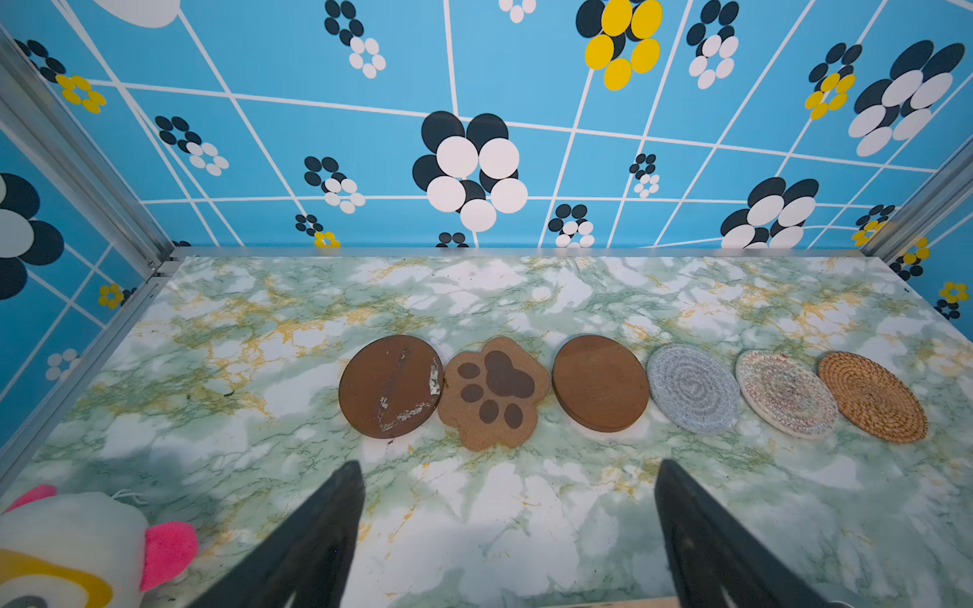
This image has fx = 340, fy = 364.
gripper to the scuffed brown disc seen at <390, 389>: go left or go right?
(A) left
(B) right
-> A
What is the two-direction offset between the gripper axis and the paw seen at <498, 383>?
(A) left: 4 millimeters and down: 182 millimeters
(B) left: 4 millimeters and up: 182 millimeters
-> A
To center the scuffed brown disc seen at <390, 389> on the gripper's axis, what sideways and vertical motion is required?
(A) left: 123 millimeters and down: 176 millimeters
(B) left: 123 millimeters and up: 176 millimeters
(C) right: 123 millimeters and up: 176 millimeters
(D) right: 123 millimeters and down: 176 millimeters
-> A
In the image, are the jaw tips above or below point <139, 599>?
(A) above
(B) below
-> A
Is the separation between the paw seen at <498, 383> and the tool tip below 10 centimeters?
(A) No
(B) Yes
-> A
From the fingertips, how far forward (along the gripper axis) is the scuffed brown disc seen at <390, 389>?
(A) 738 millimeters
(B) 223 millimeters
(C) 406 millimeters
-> B
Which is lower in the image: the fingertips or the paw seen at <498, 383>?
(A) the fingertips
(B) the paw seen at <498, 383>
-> A
